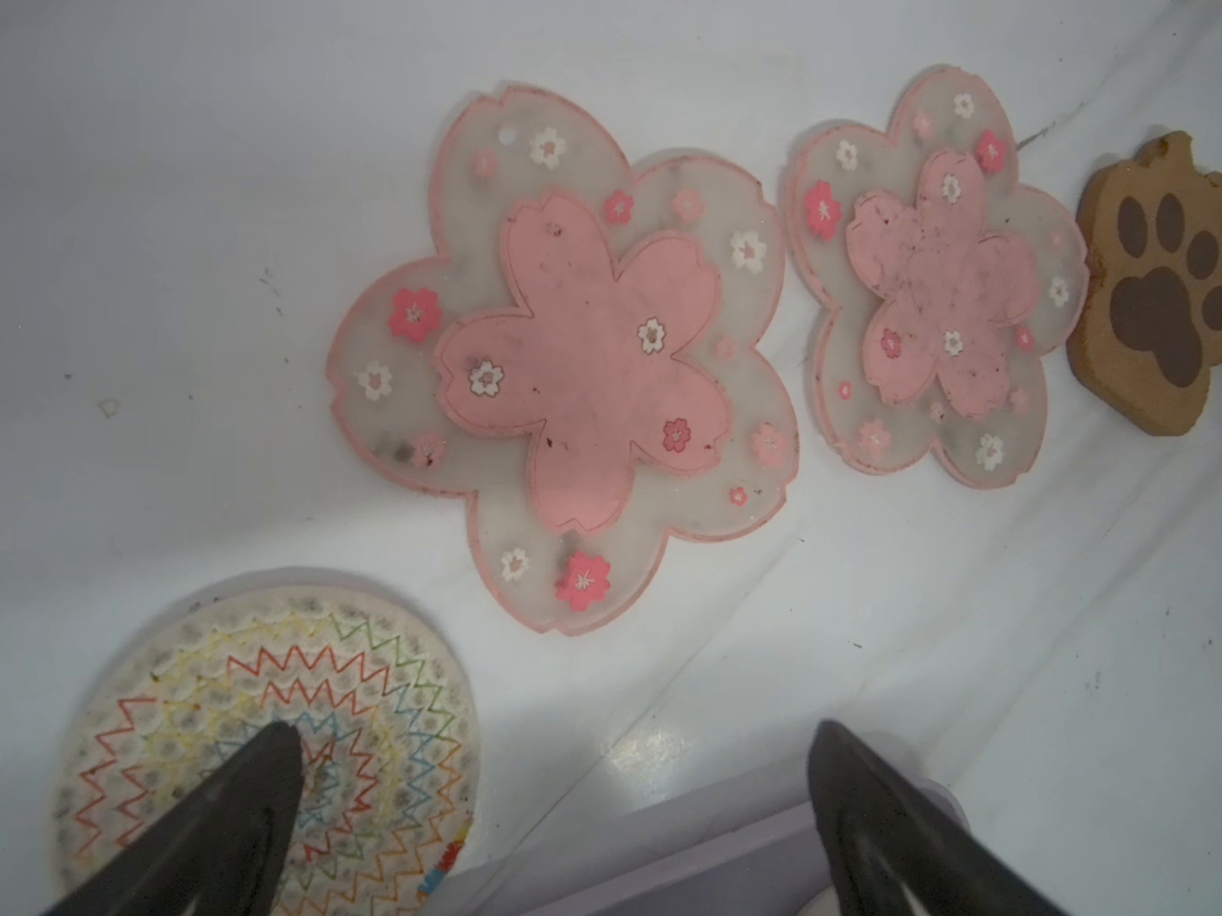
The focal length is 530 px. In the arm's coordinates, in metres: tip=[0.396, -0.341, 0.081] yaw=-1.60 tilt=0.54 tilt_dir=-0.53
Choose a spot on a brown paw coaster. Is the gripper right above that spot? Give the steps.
Brown paw coaster: at (1158, 284)
Going straight down, the gripper lands at: (486, 634)
Gap right in the picture ≈ 0.306 m
Gap up in the picture ≈ 0.123 m
Picture right, in the arm's axes = (cos(yaw), sin(yaw)) = (cos(-1.60), sin(-1.60)) = (-0.029, -1.000)
Picture up, in the arm's axes = (-sin(yaw), cos(yaw)) = (1.000, -0.029)
Move = gap right × picture right + gap up × picture up = 0.306 × (-0.029, -1.000) + 0.123 × (1.000, -0.029) = (0.114, -0.310) m
Goal = tip + move = (0.396, -0.341) + (0.114, -0.310) = (0.510, -0.651) m
Distance to move = √(0.114² + (-0.310)²) = 0.330 m
Lined up (within 0.02 m)? 0.330 ≥ 0.02, so no
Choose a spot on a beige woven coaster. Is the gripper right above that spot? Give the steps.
Beige woven coaster: at (299, 674)
Going straight down, the gripper lands at: (486, 634)
Gap right in the picture ≈ -0.052 m
Gap up in the picture ≈ -0.006 m
Picture right, in the arm's axes = (cos(yaw), sin(yaw)) = (cos(-1.60), sin(-1.60)) = (-0.029, -1.000)
Picture up, in the arm's axes = (-sin(yaw), cos(yaw)) = (1.000, -0.029)
Move = gap right × picture right + gap up × picture up = -0.052 × (-0.029, -1.000) + (-0.006) × (1.000, -0.029) = (-0.004, 0.052) m
Goal = tip + move = (0.396, -0.341) + (-0.004, 0.052) = (0.392, -0.289) m
Distance to move = √((-0.004)² + 0.052²) = 0.052 m
Lined up (within 0.02 m)? 0.052 ≥ 0.02, so no
